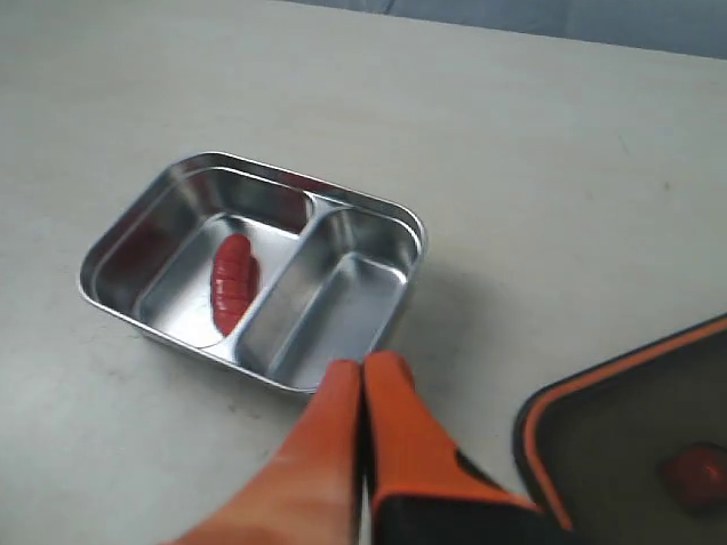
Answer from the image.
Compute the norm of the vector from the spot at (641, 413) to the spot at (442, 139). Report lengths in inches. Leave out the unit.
11.1
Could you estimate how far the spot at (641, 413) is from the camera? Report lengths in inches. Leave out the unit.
13.9
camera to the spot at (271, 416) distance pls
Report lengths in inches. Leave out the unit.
14.7
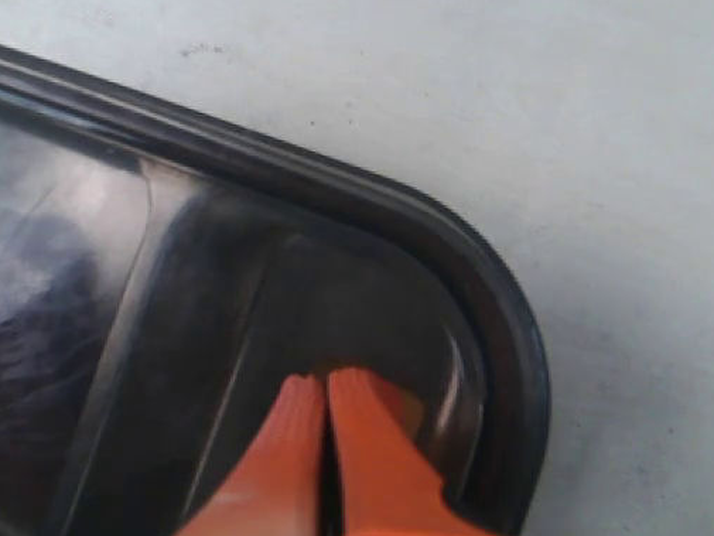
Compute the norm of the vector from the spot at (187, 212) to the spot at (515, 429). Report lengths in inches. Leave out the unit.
3.7
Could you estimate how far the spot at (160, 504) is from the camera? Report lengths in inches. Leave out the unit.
6.7
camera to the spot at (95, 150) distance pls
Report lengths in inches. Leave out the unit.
6.9
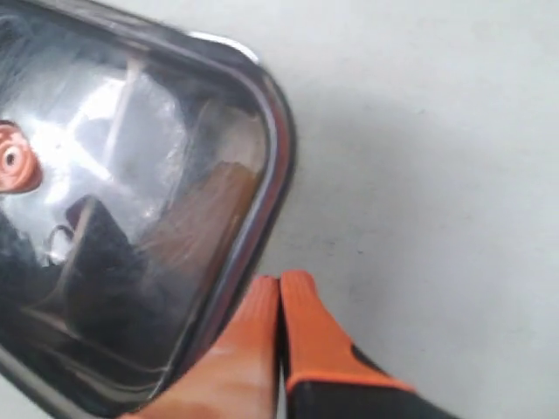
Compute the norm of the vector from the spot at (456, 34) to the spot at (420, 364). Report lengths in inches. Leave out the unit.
6.1
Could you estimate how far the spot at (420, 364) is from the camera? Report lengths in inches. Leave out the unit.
7.7
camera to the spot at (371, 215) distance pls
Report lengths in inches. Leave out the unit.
8.3
